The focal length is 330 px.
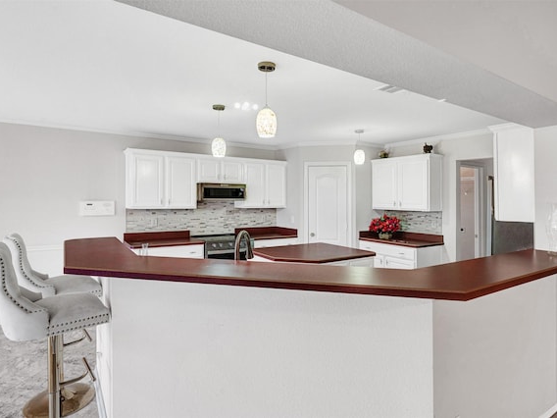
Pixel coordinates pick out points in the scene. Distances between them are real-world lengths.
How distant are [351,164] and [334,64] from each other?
4.12 metres

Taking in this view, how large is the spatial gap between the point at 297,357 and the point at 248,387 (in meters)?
0.27

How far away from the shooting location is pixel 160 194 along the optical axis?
4601mm

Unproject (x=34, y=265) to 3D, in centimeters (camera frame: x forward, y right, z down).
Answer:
(403, -302, 70)

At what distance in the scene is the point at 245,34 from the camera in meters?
1.15

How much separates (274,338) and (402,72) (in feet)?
4.36

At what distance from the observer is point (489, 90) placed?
66.1 inches

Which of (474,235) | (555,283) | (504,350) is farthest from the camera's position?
(474,235)

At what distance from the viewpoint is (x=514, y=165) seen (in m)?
3.14

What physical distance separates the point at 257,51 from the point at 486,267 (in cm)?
189

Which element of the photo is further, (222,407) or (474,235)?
(474,235)

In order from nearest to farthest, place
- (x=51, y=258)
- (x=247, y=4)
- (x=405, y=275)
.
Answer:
(x=247, y=4) < (x=405, y=275) < (x=51, y=258)

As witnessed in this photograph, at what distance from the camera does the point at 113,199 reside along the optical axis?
4519 millimetres

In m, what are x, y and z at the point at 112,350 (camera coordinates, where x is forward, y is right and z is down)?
(1.57, -0.80, 0.68)

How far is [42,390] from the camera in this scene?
249 centimetres

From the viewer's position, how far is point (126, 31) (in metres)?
1.94

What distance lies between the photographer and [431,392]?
1.46 meters

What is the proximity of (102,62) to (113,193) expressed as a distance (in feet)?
8.36

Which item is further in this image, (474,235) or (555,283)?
(474,235)

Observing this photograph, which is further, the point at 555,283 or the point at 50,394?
the point at 555,283

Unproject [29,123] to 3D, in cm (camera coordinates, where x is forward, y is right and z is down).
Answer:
(401, -306, -106)

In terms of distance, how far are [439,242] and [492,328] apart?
344 centimetres

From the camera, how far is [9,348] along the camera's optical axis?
321cm
